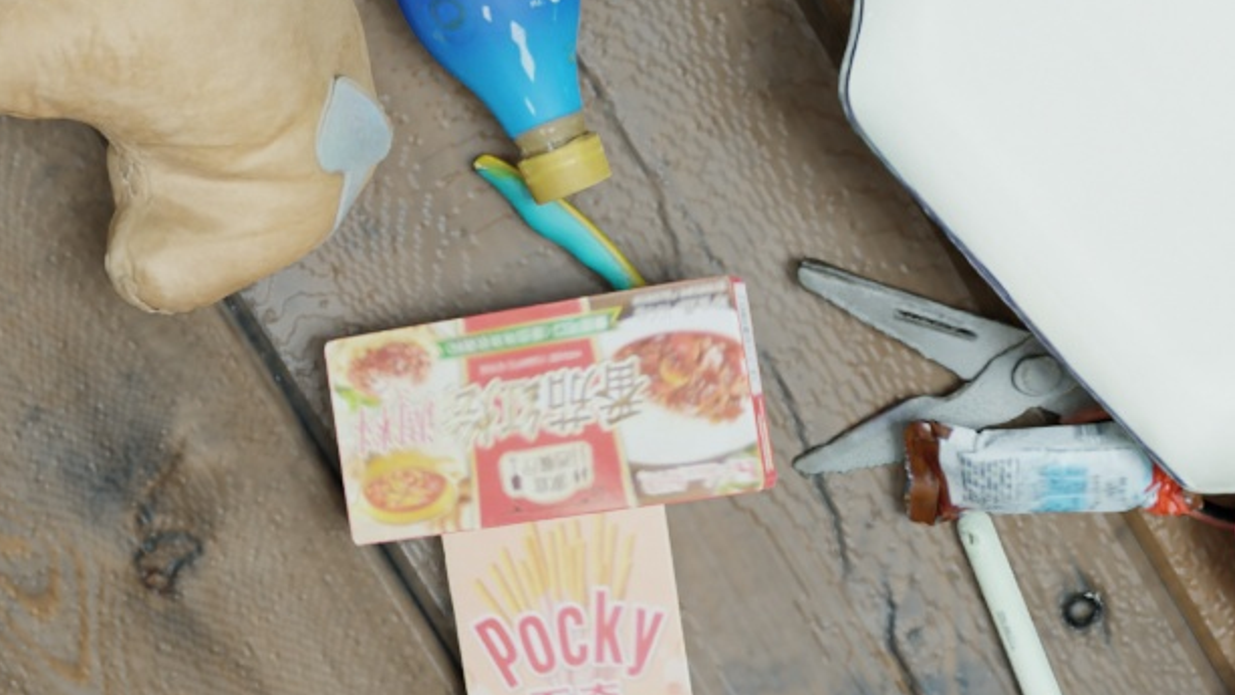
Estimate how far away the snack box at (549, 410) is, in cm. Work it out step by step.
Endpoints: (336, 442), (760, 376)
True span ≈ 15.1 cm
Span in the image = √((760 − 336)² + (442 − 376)²) = 429 px
Focal length ≈ 1850 px
Distance from the camera = focal length × true span ÷ span in the image = 1850 × 15.1 ÷ 429 = 65.1 cm
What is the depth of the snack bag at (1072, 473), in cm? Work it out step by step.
Endpoints: (906, 505), (1198, 496)
True span ≈ 10.5 cm
Span in the image = √((1198 − 906)² + (505 − 496)²) = 292 px
Distance from the camera = focal length × true span ÷ span in the image = 1850 × 10.5 ÷ 292 = 66.5 cm
